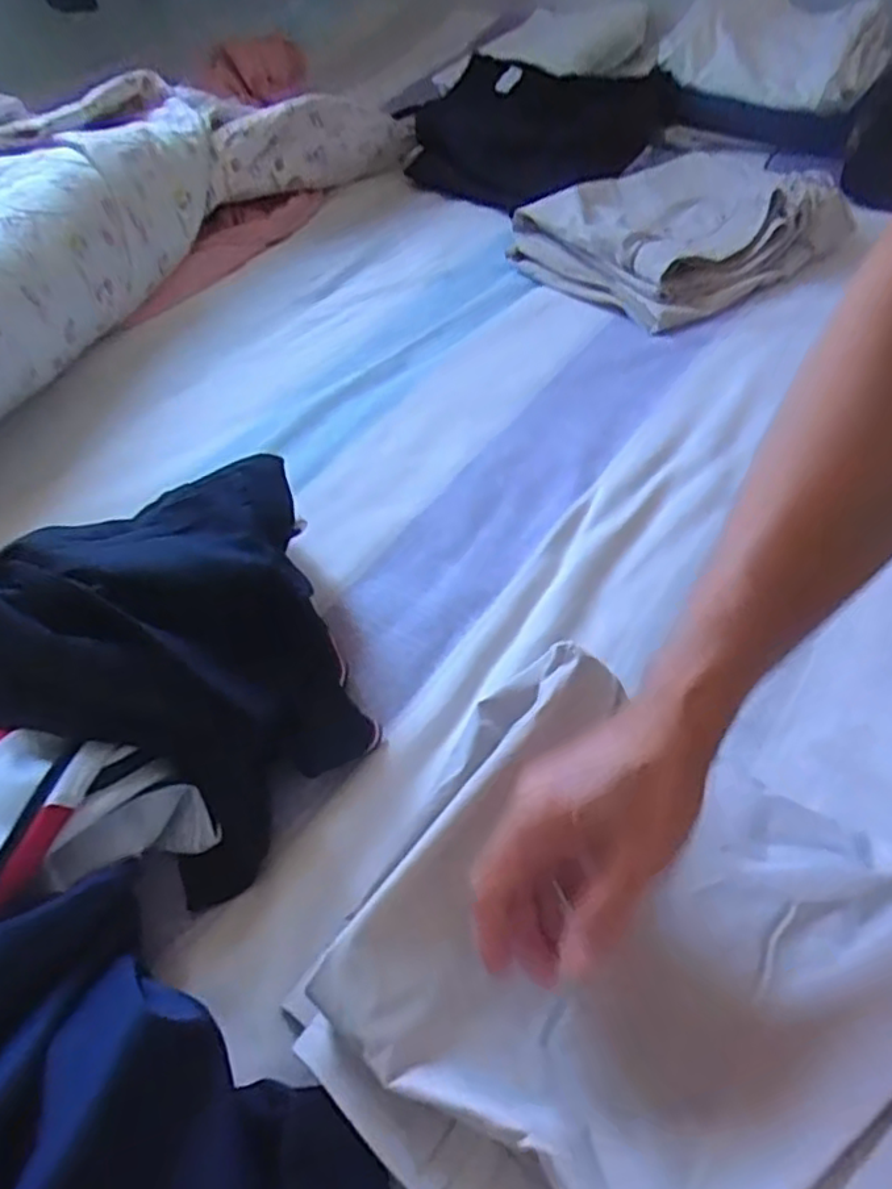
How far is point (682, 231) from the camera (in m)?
0.793
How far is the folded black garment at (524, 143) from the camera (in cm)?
97.4
